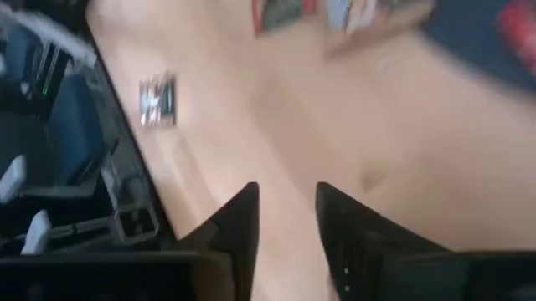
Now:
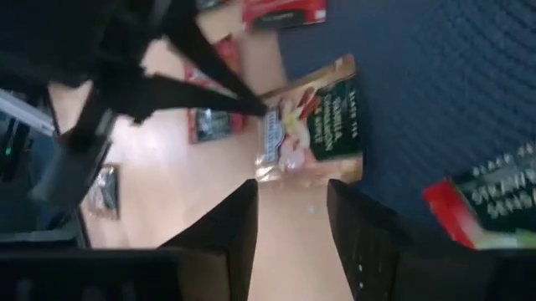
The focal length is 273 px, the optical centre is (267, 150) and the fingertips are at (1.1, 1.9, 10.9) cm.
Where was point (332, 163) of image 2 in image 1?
[405, 11]
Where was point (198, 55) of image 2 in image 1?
out of view
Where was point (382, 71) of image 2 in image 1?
out of view
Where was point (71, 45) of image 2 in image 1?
out of view
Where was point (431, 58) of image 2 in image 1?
out of view
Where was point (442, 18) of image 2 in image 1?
out of view
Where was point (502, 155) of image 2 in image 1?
out of view
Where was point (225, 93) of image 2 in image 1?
out of view
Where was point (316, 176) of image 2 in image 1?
[387, 29]
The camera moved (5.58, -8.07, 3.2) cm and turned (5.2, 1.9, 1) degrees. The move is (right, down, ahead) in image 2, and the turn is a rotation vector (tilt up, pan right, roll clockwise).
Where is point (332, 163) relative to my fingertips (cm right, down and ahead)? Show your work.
In image 1: (405, 11)
Lens distortion: small
With the camera's turn undone = (405, 11) rotated by (-5.2, -1.9, -1) degrees = (386, 41)
Parallax in y = 41 - 163 = -122 px
Pixels from centre = 41 - 150 = -109 px
Depth = (focal length · move down - pixels from centre · move ahead) / parallax = (273 · (-8.07) - (-109) · 3.2) / (-122) = (-2203.11 - (-348.8)) / (-122) = -1854.31 / (-122) = 15.2 cm
Right of the camera = (x - centre x) · depth / focal length = (332 - 267) · 15.2 / 273 = 3.6 cm
Down from the camera = (y - centre y) · depth / focal length = (163 - 150) · 15.2 / 273 = 0.7 cm
Offset = (right, down, depth) - fingertips = (3.6, 0.7, 15.2) - (1.1, 1.9, 10.9) = (2.5, -1.2, 4.3) cm
Between the fingers? no
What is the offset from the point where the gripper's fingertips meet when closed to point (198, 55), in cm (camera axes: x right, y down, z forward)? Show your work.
In image 1: out of view, so can't triangulate
Estimated depth ≈ 15.4 cm
Right of the camera = (x - centre x) · depth / focal length = (198 - 267) · 15.4 / 273 = -3.9 cm
Down from the camera = (y - centre y) · depth / focal length = (55 - 150) · 15.4 / 273 = -5.4 cm
Offset = (right, down, depth) - fingertips = (-3.9, -5.4, 15.4) - (1.1, 1.9, 10.9) = (-5.0, -7.3, 4.5) cm
Between the fingers? no
